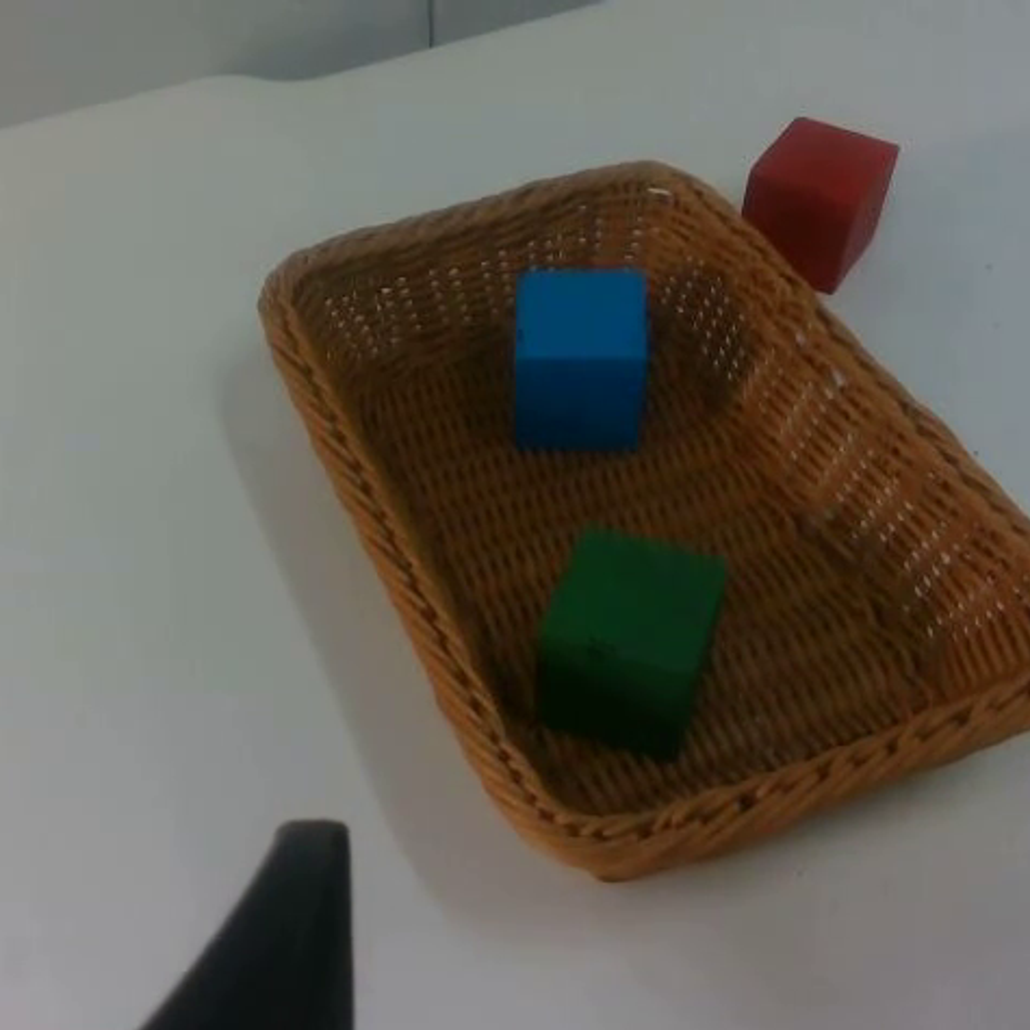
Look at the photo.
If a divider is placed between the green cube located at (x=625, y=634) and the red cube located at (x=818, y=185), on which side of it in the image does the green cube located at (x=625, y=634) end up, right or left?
left
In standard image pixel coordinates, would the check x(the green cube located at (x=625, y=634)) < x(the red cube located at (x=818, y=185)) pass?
yes
